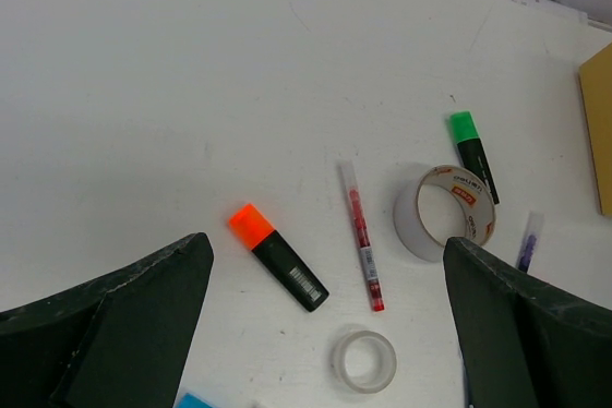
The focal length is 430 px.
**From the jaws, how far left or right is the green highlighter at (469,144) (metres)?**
right by 0.139 m

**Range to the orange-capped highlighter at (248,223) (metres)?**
about 0.359 m

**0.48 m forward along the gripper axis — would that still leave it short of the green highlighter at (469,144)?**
no

